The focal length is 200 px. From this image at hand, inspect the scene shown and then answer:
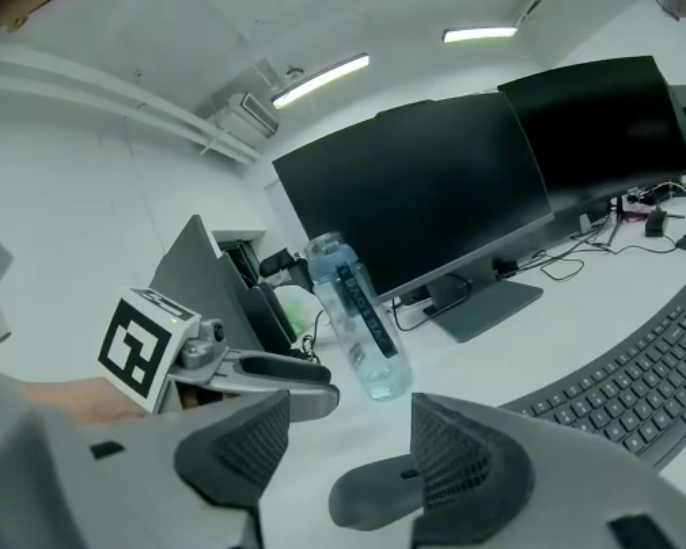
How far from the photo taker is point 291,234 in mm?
3006

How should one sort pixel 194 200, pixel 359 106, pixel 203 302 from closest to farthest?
pixel 203 302
pixel 194 200
pixel 359 106

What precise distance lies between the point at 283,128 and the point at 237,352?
3488 millimetres

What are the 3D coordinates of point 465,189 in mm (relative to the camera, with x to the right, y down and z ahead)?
(229, -166, 344)

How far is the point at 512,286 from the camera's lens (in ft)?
1.228

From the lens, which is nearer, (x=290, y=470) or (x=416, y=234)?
(x=290, y=470)

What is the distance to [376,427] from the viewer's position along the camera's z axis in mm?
229

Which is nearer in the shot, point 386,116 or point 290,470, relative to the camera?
point 290,470

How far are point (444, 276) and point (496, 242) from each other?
0.129 m

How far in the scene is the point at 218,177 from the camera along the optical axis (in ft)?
7.837

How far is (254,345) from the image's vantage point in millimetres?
388

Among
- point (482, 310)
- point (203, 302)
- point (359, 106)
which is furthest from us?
point (359, 106)

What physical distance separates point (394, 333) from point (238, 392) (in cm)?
21.4

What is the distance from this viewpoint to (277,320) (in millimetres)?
635

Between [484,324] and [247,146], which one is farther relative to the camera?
[247,146]

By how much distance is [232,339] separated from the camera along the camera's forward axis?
407mm

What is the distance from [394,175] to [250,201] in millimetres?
3159

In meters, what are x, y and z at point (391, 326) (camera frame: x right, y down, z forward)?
(0.069, 0.073, 0.276)

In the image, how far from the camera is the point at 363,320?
0.250 metres

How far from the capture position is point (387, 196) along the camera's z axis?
34.8 cm

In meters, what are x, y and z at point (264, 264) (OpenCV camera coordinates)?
(-0.716, -0.100, 1.814)

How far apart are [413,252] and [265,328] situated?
0.519m

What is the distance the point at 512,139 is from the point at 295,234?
2.885m
